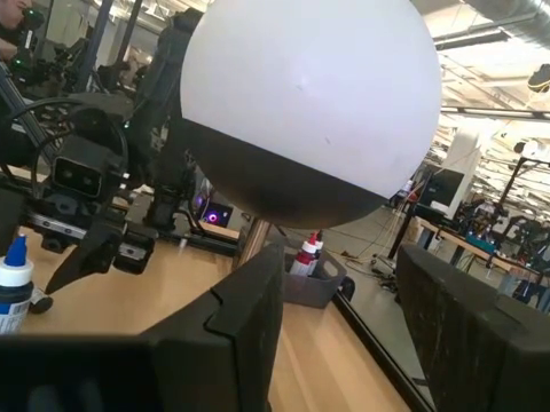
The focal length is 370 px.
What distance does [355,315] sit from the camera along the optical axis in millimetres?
691

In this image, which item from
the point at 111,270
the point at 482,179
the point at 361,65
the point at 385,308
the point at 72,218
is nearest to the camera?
the point at 361,65

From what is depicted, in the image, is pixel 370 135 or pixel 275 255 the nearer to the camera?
pixel 275 255

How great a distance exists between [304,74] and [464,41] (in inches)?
164.41

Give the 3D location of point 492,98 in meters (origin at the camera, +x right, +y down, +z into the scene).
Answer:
(2.832, -1.398, 4.558)

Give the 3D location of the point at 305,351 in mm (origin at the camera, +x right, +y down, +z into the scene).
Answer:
(45, 213, 534)

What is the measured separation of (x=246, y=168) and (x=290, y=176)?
2.9cm

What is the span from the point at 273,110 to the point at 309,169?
4.0cm

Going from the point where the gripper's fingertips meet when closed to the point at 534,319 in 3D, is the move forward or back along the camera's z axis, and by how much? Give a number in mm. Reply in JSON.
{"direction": "back", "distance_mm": 49}

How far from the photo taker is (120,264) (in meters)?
0.42

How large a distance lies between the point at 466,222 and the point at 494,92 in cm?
203.7

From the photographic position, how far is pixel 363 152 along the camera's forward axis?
0.21 metres

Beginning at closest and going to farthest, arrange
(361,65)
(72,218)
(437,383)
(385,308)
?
(437,383) < (361,65) < (72,218) < (385,308)

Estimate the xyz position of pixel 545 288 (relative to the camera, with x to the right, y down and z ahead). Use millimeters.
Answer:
(2686, 824, 3421)

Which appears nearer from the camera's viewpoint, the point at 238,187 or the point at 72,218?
the point at 238,187

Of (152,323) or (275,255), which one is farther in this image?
(152,323)

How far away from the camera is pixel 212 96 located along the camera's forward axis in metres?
0.23

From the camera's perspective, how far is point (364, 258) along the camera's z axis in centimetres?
480.4

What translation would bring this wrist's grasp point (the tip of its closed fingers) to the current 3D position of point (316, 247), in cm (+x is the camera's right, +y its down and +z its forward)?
(6.9, 6.8, 64.8)

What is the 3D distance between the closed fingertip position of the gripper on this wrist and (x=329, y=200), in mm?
127

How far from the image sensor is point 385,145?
0.704 ft

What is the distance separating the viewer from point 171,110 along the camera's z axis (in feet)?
1.96

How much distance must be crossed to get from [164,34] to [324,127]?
17.69 inches

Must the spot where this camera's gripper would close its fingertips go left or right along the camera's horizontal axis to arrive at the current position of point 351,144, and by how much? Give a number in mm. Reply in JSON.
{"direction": "right", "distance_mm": 26}

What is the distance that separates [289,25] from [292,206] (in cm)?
10.7

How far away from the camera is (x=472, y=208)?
370.5 cm

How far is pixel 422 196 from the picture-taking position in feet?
13.30
